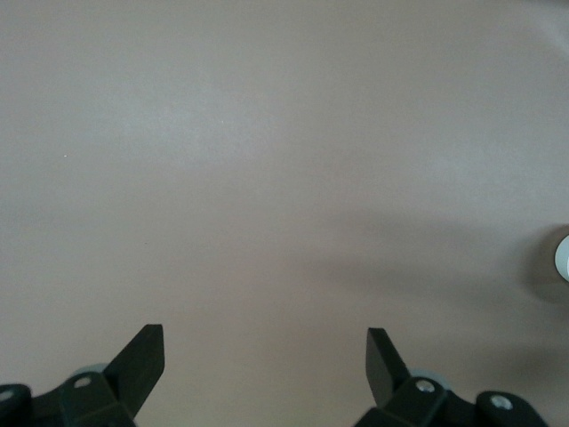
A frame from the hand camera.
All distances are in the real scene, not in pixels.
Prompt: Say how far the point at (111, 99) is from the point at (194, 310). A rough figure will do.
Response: 400 mm

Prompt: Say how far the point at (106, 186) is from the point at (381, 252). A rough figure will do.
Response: 505 mm

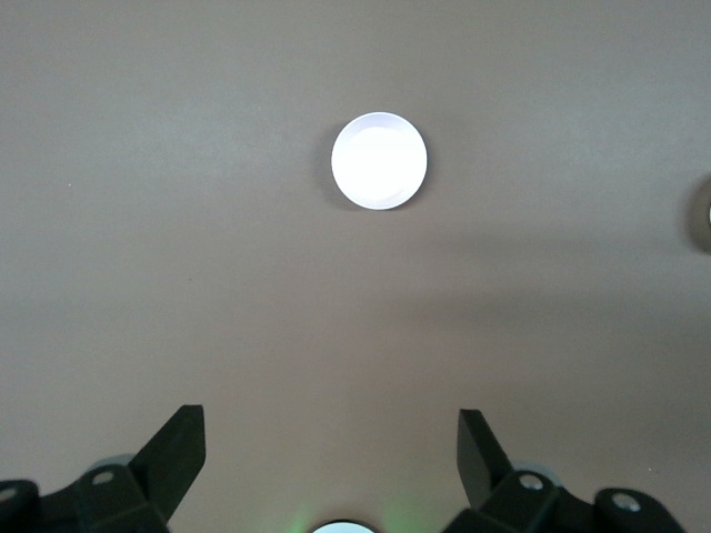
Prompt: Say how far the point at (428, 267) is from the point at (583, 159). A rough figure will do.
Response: 256 mm

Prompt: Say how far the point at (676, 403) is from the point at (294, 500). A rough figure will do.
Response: 605 mm

